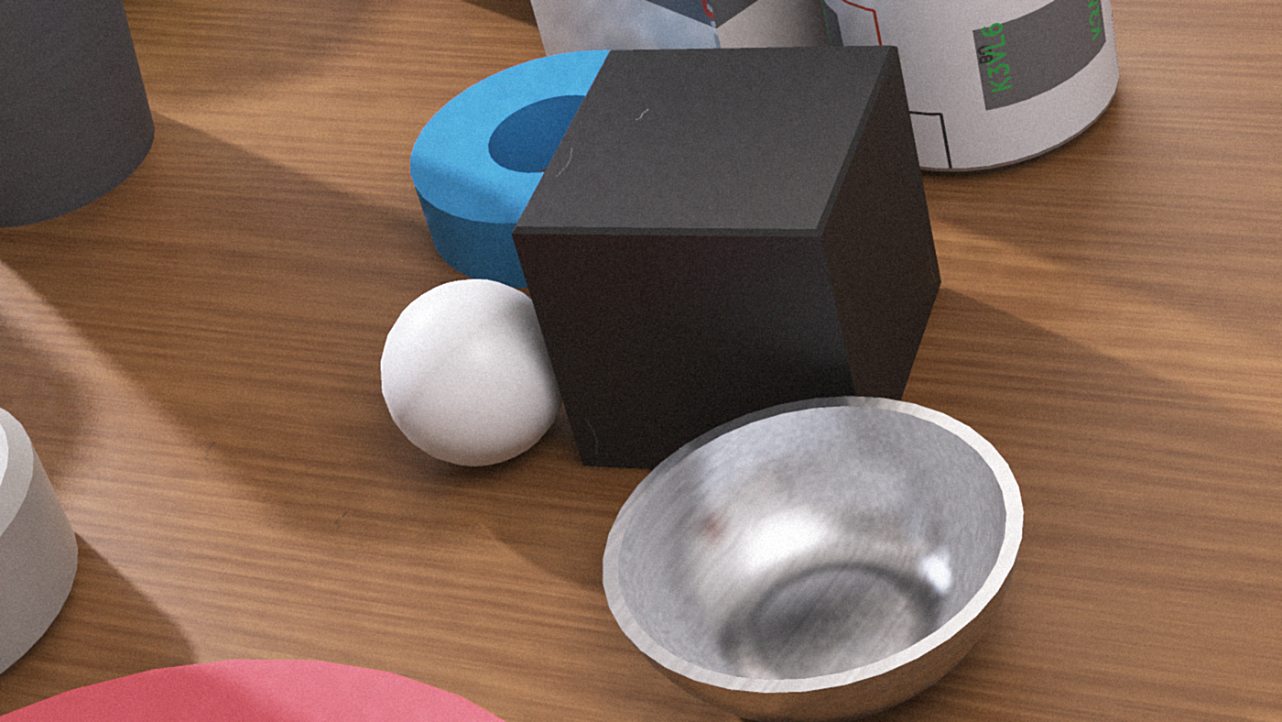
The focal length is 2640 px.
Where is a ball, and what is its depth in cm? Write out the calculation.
Position in the image: (470, 374)
Endpoints: (438, 287), (493, 463)
Apparent size = sqrt((493 - 438)^2 + (463 - 287)^2) = 184 px
Real size ≈ 3.9 cm
Distance from the camera = focal length * real size / apparent size = 2640 * 3.9 / 184 = 56.0 cm
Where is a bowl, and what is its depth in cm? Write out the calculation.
Position in the image: (816, 557)
Endpoints: (603, 558), (1016, 558)
Apparent size = 1016 - 603 = 413 px
Real size ≈ 7.8 cm
Distance from the camera = focal length * real size / apparent size = 2640 * 7.8 / 413 = 49.9 cm
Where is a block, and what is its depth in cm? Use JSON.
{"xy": [728, 242], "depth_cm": 50.8}
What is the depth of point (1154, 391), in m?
0.542
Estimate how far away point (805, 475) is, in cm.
52.2
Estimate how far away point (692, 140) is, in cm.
53.4
